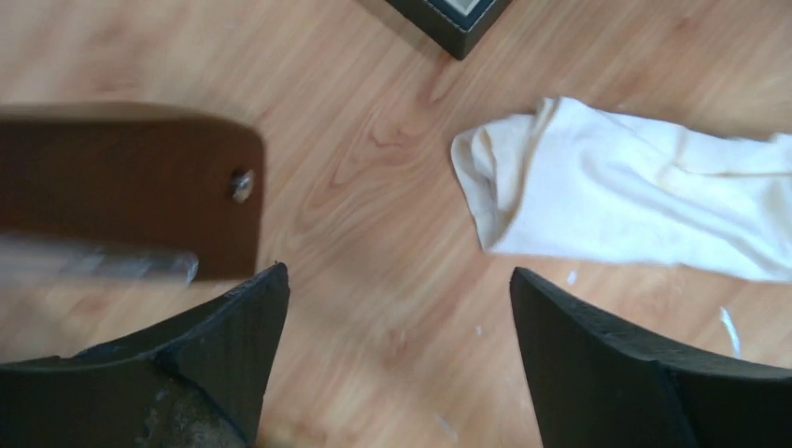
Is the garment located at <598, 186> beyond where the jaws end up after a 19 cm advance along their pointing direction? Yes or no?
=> no
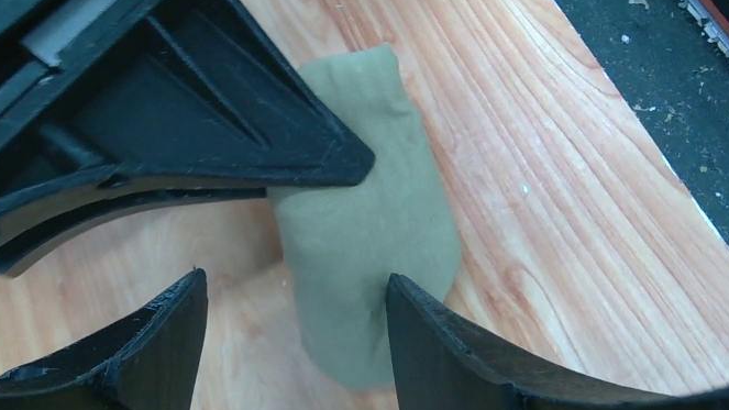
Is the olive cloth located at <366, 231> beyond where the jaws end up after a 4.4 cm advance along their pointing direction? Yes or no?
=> no
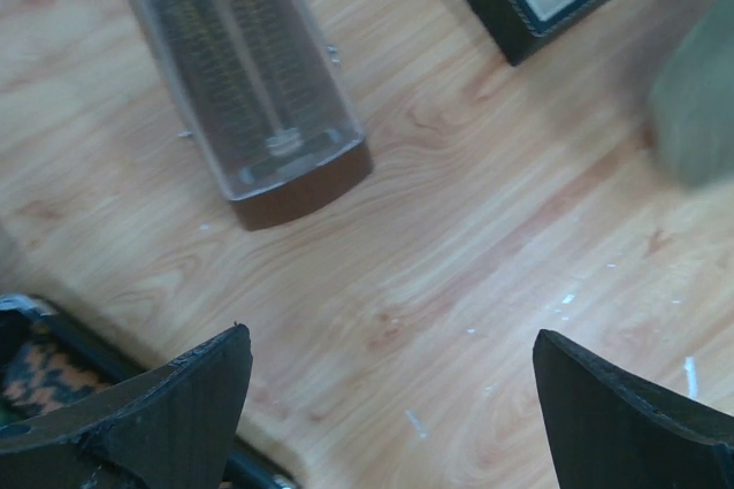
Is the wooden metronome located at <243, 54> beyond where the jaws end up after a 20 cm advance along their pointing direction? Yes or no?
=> no
